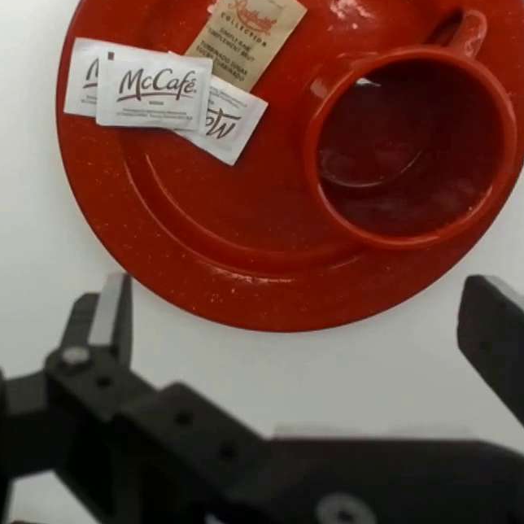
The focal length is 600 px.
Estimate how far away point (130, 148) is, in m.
0.352
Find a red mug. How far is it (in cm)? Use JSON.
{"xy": [405, 114], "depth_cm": 34.2}
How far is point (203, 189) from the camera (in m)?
0.366
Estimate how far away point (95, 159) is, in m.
0.345
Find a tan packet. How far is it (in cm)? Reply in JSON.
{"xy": [257, 14], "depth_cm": 32.6}
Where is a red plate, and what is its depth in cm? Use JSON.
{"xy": [214, 228], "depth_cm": 37.5}
